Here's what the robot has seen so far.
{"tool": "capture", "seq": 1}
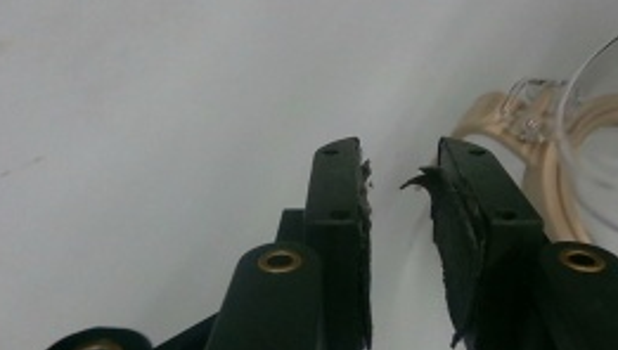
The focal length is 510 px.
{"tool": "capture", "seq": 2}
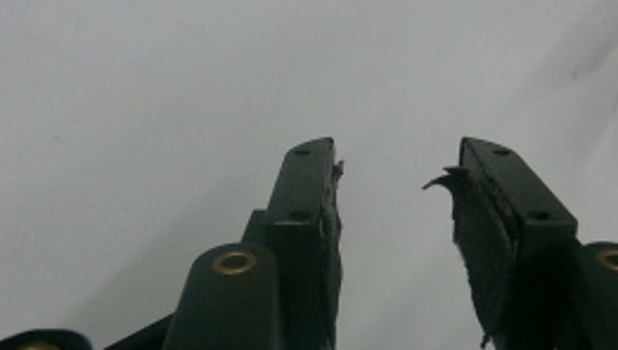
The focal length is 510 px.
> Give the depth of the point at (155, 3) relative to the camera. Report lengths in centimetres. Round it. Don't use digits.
Twenty centimetres
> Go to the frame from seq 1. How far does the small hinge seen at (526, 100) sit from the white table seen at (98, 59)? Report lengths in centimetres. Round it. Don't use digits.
Twenty-one centimetres
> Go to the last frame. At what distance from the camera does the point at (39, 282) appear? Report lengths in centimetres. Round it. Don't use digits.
Sixteen centimetres
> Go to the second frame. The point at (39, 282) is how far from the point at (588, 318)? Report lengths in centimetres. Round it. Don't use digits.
Fifteen centimetres
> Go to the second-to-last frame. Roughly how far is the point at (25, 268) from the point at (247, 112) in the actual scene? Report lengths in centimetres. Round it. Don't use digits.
Twelve centimetres
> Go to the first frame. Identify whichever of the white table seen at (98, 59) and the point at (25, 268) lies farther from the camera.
The white table seen at (98, 59)
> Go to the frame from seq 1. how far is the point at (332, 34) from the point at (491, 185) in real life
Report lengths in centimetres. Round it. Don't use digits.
Twenty-two centimetres
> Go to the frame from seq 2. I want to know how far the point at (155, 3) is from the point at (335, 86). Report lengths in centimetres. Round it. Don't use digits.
Eight centimetres
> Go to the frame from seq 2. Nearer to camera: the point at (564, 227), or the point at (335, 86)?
The point at (564, 227)
